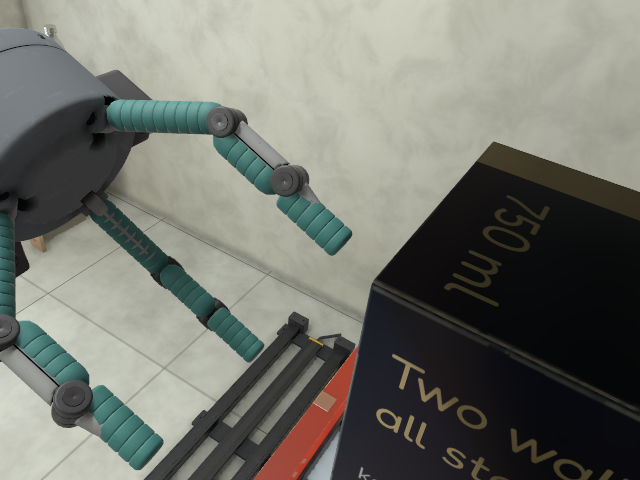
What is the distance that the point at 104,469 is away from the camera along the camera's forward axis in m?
1.586

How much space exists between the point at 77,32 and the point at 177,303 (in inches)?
46.07

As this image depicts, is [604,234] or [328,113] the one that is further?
[328,113]

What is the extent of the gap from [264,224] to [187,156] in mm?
426

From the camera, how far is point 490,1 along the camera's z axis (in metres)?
1.336

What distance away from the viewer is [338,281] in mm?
2126

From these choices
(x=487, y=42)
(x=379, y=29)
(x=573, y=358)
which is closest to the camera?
(x=573, y=358)

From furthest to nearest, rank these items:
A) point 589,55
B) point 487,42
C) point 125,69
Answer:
point 125,69 > point 487,42 > point 589,55

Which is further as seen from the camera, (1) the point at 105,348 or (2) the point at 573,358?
(1) the point at 105,348

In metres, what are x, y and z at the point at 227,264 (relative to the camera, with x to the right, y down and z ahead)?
(-0.393, 0.104, 2.320)

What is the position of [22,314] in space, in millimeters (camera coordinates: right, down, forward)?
(-1091, 273, 2003)

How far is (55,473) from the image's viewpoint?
1563mm

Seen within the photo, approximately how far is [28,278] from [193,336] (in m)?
0.726

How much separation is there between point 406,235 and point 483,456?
173.5 cm

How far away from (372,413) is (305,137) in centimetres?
176.6

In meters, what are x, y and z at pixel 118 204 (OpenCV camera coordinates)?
(-0.949, -0.167, 2.573)

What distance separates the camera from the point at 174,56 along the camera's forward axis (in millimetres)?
1991

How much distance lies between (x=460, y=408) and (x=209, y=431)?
1706mm

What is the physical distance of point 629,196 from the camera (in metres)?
0.148

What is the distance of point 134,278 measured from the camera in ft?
7.226

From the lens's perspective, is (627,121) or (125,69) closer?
(627,121)

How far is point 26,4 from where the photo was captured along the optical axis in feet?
7.525

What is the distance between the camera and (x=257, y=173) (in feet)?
0.847
